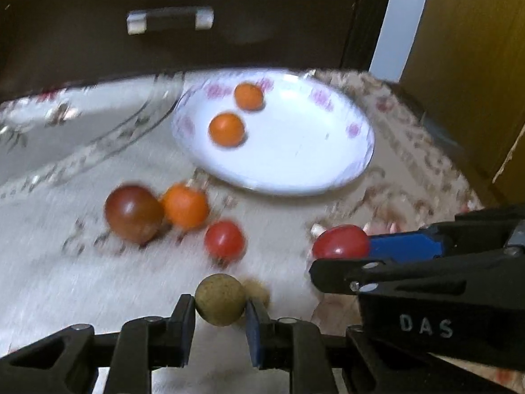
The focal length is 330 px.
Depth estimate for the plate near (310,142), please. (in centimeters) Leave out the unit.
30
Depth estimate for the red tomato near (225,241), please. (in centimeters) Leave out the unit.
22
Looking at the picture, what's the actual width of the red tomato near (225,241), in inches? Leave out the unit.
1
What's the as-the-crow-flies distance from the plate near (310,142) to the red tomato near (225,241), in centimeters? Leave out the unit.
15
